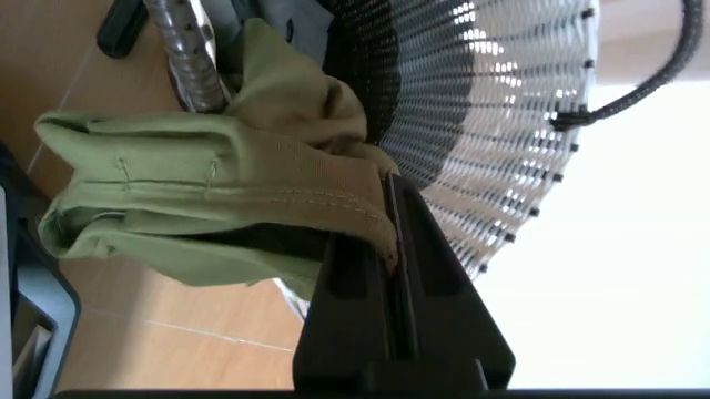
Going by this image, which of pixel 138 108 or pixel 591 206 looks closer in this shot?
pixel 138 108

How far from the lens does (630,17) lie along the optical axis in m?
0.529

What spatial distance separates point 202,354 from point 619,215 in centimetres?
81.1

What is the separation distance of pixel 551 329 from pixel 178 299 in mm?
704

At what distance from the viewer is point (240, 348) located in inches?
27.83

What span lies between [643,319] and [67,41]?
947 millimetres

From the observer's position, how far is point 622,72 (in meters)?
0.629

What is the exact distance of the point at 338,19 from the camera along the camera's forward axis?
58.4 centimetres

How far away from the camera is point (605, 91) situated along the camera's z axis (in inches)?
26.55

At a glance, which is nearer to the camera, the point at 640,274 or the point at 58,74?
the point at 58,74

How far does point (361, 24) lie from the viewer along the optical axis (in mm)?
566

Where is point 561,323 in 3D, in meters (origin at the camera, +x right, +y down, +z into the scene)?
(0.403, 0.235, 0.690)

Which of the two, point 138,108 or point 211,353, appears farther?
point 211,353

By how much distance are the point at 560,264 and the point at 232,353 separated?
67.0cm

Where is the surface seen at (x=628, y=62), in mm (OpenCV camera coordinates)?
(469, -235, 605)

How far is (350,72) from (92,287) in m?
0.533

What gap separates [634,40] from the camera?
22.24 inches

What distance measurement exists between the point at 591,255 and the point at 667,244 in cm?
11.4

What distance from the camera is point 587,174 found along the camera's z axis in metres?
0.710

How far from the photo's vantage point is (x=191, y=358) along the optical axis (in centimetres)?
66.4

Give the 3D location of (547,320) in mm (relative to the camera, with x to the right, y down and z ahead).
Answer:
(386, 238, 710)
